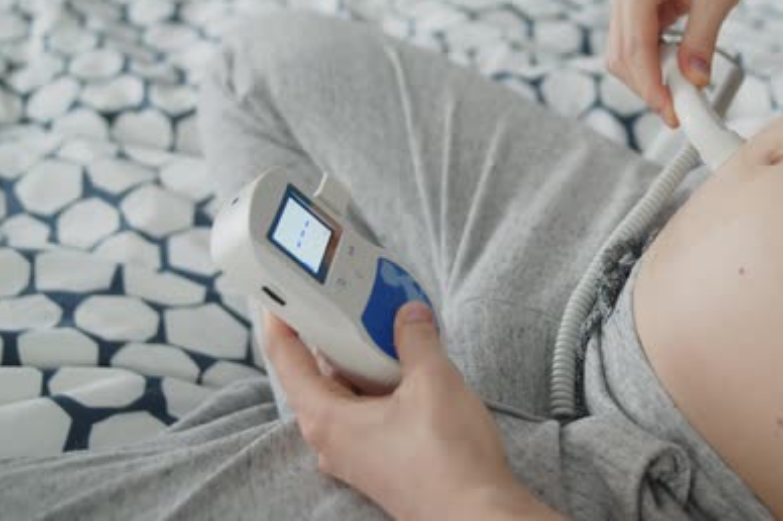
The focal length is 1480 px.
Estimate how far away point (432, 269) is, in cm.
87.7
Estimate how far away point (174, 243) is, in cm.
95.1
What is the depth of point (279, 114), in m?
0.937
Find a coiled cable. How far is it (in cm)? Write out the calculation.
Location: (616, 237)
Edges: (551, 414), (733, 59)
Span in the image = sqrt((733 - 551)**2 + (414 - 59)**2) = 399 px
Real span ~ 22.0 cm
Distance = focal length * real span / span in the image = 1480 * 22.0 / 399 = 81.6 cm
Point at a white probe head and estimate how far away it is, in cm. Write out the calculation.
Location: (697, 114)
Edges: (662, 45), (723, 164)
Span in the image = sqrt((723 - 662)**2 + (164 - 45)**2) = 134 px
Real span ~ 7.5 cm
Distance = focal length * real span / span in the image = 1480 * 7.5 / 134 = 82.8 cm
